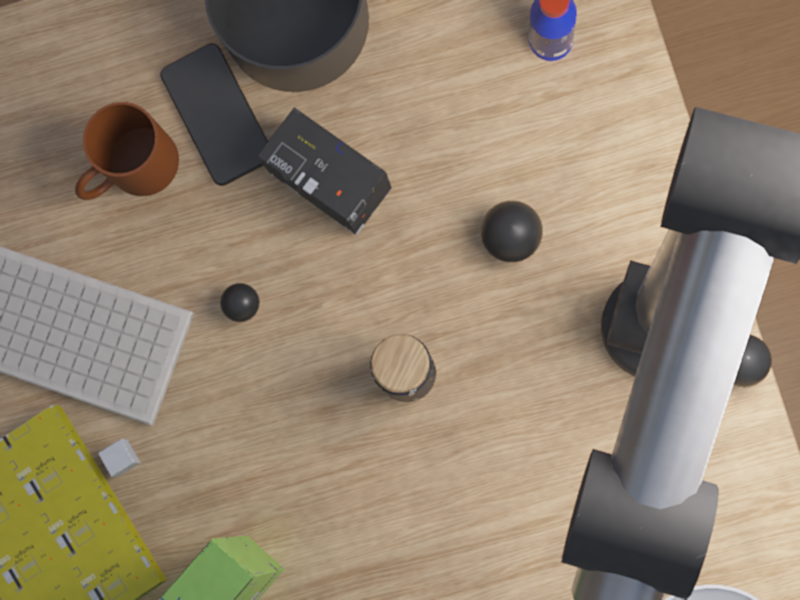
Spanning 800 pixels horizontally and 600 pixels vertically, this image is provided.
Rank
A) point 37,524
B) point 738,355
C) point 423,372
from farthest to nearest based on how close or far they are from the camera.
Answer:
point 37,524
point 423,372
point 738,355

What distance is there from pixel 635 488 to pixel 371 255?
23.68 inches

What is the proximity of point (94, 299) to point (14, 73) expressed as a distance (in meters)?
0.284

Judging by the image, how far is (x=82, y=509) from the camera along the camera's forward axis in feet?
5.059

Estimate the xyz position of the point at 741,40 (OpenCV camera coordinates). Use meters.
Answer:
(0.556, -0.423, 2.367)

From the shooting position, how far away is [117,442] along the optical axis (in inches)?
61.03

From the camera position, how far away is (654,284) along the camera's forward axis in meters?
1.279

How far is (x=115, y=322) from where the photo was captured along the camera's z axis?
158.2 cm

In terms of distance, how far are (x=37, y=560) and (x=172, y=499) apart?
0.154 metres

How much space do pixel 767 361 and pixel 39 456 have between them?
773 mm

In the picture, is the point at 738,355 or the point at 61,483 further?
the point at 61,483

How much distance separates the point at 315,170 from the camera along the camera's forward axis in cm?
152.6

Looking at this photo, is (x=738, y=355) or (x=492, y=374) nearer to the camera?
(x=738, y=355)

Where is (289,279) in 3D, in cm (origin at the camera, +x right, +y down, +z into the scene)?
(-12.1, -2.2, 159.2)

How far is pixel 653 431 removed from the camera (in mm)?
1041

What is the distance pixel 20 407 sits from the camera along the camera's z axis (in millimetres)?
1593

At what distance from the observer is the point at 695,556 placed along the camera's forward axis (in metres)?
1.044
